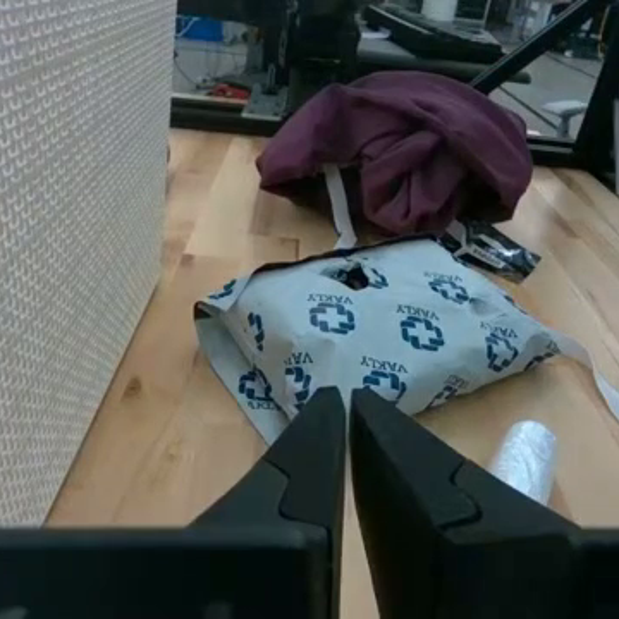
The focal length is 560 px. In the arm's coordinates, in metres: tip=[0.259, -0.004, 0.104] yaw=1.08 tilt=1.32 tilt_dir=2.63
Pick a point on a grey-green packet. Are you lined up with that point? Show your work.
Grey-green packet: at (377, 336)
Spot straight below the gripper: below the picture
Gap right in the picture ≈ 0.040 m
Gap up in the picture ≈ 0.160 m
Picture right, in the arm's axes = (cos(yaw), sin(yaw)) = (cos(1.08), sin(1.08)) = (0.471, 0.882)
Picture up, in the arm's axes = (-sin(yaw), cos(yaw)) = (-0.882, 0.471)
Move = gap right * picture right + gap up * picture up = 0.040 * (0.471, 0.882) + 0.160 * (-0.882, 0.471) = (-0.122, 0.111) m
New position = tip + move = (0.259, -0.004) + (-0.122, 0.111) = (0.137, 0.107) m
Length of the move = sqrt((-0.122)^2 + 0.111^2) = 0.165 m
Lined up (within 0.02 m)? 0.165 >= 0.02, so no
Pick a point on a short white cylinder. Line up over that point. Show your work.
Short white cylinder: at (525, 463)
Spot straight below the gripper: below the picture
Gap right in the picture ≈ 0.109 m
Gap up in the picture ≈ 0.099 m
Picture right, in the arm's axes = (cos(yaw), sin(yaw)) = (cos(1.08), sin(1.08)) = (0.471, 0.882)
Picture up, in the arm's axes = (-sin(yaw), cos(yaw)) = (-0.882, 0.471)
Move = gap right * picture right + gap up * picture up = 0.109 * (0.471, 0.882) + 0.099 * (-0.882, 0.471) = (-0.036, 0.143) m
New position = tip + move = (0.259, -0.004) + (-0.036, 0.143) = (0.223, 0.139) m
Length of the move = sqrt((-0.036)^2 + 0.143^2) = 0.147 m
Lined up to begin with (within 0.02 m)? 0.147 >= 0.02, so no
